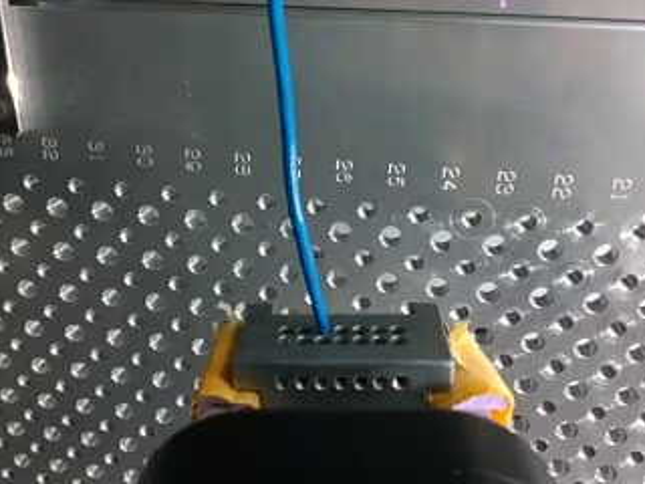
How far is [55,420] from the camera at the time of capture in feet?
0.981

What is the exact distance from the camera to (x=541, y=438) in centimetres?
25.8

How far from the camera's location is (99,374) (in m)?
0.284

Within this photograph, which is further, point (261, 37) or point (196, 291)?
point (196, 291)

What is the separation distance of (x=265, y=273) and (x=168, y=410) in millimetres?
90

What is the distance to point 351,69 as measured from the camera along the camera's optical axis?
218 mm

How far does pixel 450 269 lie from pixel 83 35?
0.164 meters

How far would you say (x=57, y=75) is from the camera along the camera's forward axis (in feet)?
0.778

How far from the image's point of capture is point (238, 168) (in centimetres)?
23.8

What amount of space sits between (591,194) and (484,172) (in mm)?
39

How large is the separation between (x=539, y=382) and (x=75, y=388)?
21.2cm

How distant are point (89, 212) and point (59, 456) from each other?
136 millimetres

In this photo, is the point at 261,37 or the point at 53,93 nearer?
the point at 261,37

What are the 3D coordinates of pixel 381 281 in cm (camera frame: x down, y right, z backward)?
(1.6, 2.4, -24.5)

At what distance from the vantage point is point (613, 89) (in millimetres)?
206

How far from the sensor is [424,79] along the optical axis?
0.215m

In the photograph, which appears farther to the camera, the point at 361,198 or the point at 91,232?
the point at 91,232

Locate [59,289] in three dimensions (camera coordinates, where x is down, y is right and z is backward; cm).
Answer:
(2.1, -11.7, -27.1)

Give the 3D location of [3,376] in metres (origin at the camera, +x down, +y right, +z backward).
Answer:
(0.065, -0.154, -0.295)

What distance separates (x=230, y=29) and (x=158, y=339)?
0.455ft

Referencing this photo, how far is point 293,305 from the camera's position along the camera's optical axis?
25.5 centimetres
